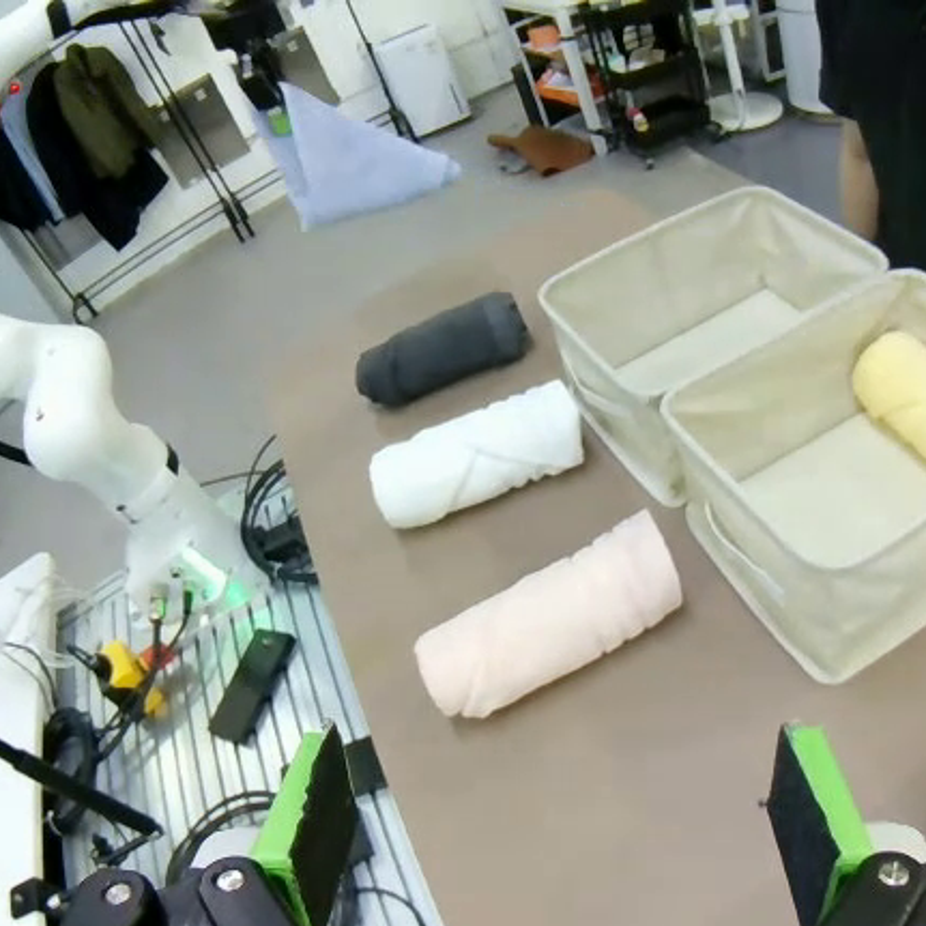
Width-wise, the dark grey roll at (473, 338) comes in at 7.8 centimetres.
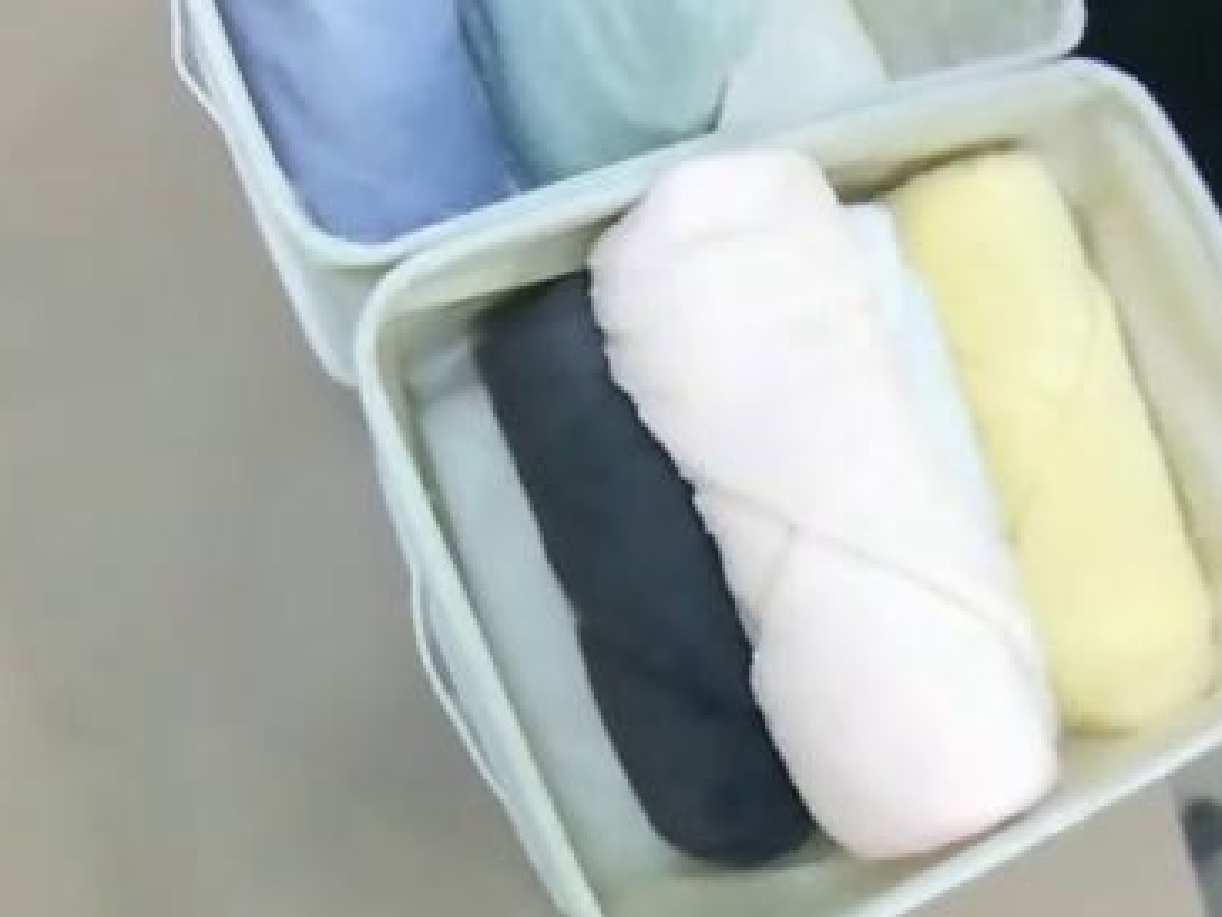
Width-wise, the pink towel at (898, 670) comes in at 7.0 centimetres.
